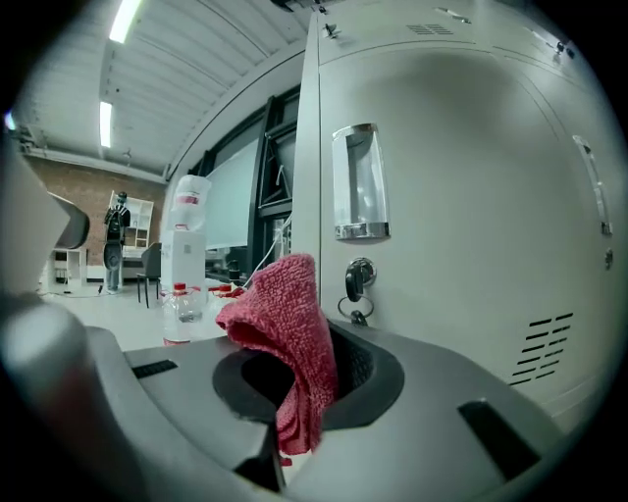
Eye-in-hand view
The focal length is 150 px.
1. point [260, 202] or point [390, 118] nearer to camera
Point [390, 118], it seems.
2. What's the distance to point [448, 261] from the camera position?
It's about 0.081 m away.
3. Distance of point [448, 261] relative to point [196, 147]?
~3.397 m
